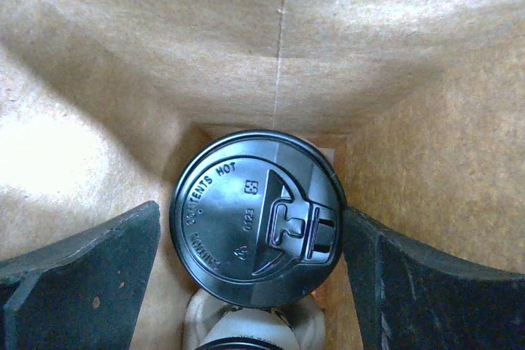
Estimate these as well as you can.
The distance from the camera to the black plastic lid @ (259, 203) is fourteen centimetres.
